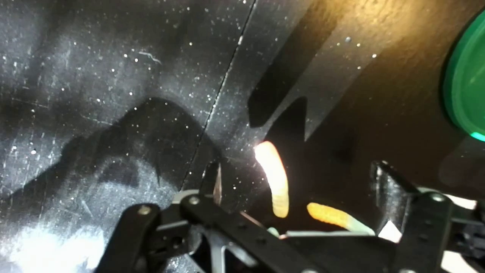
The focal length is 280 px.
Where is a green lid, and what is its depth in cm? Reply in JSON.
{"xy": [468, 80], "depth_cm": 15.5}
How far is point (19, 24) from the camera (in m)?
0.136
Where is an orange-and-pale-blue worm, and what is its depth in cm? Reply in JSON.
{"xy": [337, 216], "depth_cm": 18.4}
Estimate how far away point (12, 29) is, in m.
0.137
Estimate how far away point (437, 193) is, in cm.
11.8
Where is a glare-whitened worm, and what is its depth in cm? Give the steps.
Position in the image: (276, 178)
Endpoints: (268, 181), (286, 175)
Span in pixels = √((286 − 268)² + (181 − 175)²) = 19 px
Actual span ≈ 1.2 cm
Depth = focal length × actual span ÷ span in pixels = 280 × 1.2 ÷ 19 = 17.7 cm
